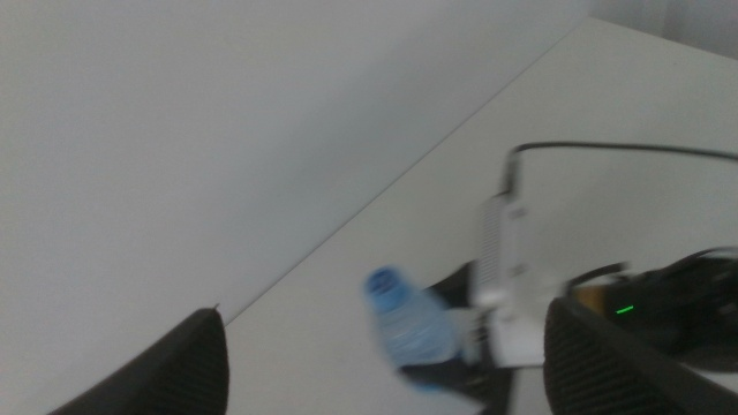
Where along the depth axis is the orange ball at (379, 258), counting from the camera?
no orange ball in this image
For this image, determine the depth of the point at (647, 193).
approx. 58.1 centimeters
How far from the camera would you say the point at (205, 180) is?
approx. 51.9 centimeters
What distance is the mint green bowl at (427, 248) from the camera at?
mint green bowl not visible
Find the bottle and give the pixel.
(411, 329)
